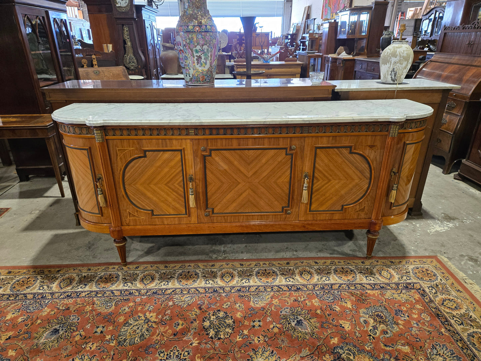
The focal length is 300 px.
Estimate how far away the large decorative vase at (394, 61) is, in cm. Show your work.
Endpoints: (396, 40), (396, 83)
Actual size ≈ 30.7 cm
Size in pixels = 83 - 40 = 43 px
Distance = focal length * actual size / size in pixels = 300 * 30.7 / 43 = 214.2 cm
